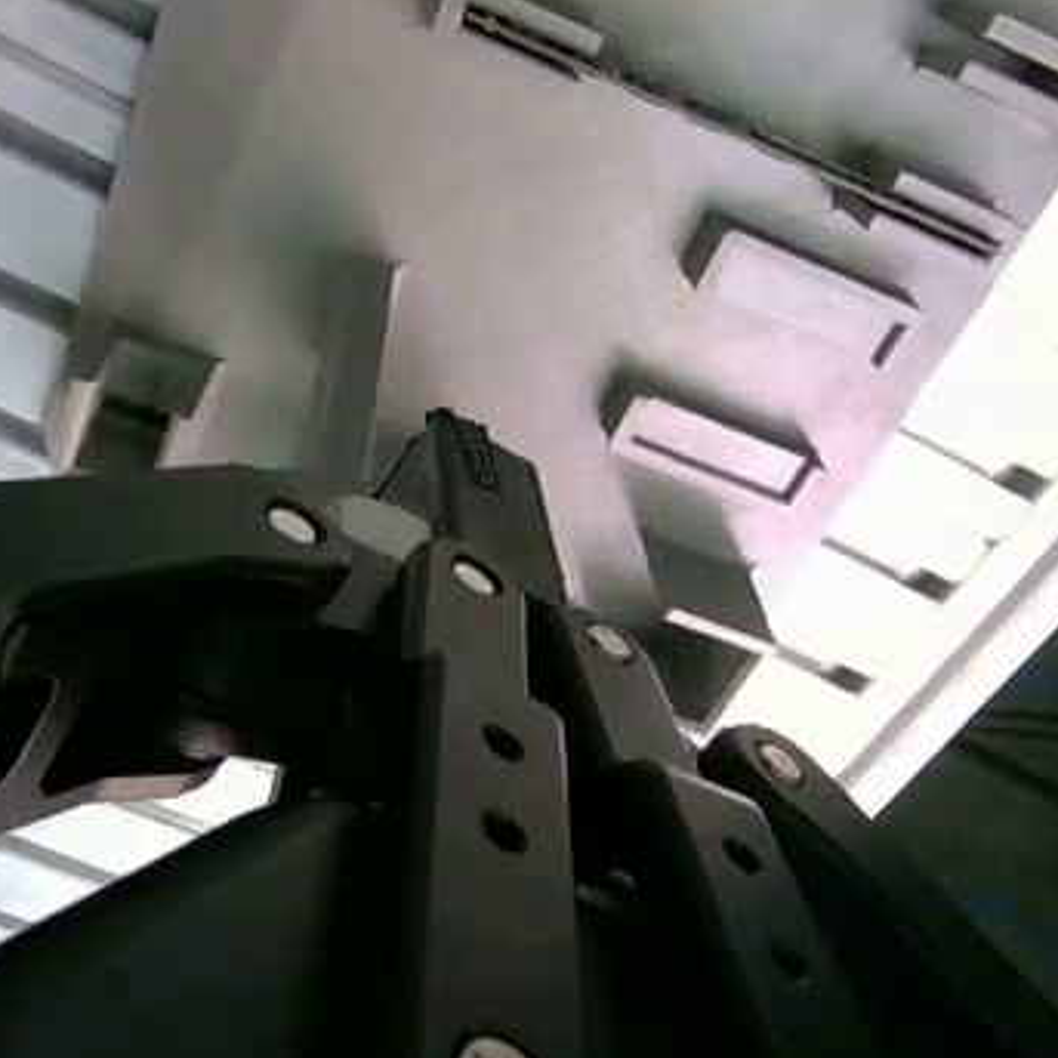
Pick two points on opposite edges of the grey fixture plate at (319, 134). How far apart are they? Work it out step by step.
Physical size ≈ 21.4 cm
Edges: (157, 39), (957, 330)
Size in pixels = √((957 - 157)² + (330 - 39)²) = 851 px
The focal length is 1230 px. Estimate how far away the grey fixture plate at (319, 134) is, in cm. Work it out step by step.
Depth = focal length · physical size / size in pixels = 1230 · 21.4 / 851 = 30.9 cm
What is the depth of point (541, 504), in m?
0.157
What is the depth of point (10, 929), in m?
0.461
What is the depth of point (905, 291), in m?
0.309
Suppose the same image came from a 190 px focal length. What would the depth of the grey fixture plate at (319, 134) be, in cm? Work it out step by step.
Depth = focal length · physical size / size in pixels = 190 · 21.4 / 851 = 4.8 cm
